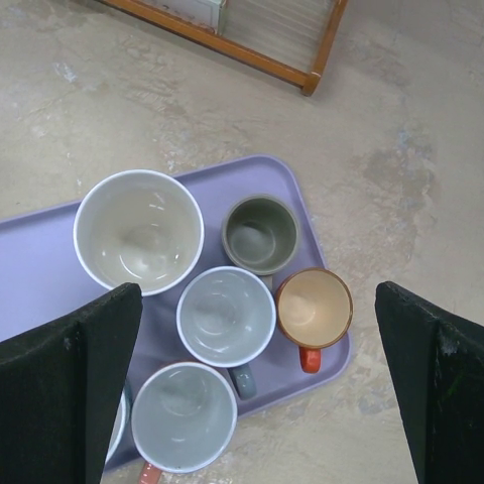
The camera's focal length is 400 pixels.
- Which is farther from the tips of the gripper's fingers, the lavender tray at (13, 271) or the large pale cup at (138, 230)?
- The lavender tray
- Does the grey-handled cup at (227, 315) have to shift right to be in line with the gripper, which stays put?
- Yes
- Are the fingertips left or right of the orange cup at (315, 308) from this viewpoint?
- Left
